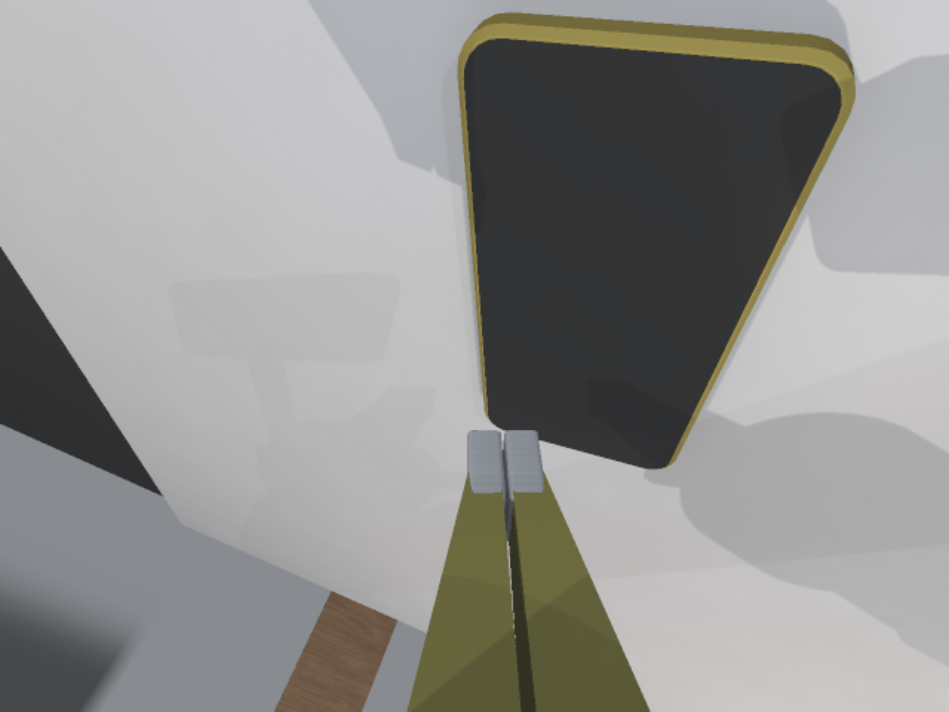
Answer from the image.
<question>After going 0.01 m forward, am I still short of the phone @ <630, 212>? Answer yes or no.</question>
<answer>yes</answer>
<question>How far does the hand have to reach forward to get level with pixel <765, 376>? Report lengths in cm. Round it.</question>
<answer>3 cm or so.</answer>
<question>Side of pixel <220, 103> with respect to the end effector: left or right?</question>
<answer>Looks like left.</answer>
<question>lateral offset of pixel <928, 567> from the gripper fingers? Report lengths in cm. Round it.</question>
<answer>Just about 16 cm right.</answer>
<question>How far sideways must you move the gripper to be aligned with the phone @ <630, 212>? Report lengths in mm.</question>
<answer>29 mm right, more or less.</answer>
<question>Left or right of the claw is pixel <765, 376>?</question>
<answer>Hmm, right.</answer>
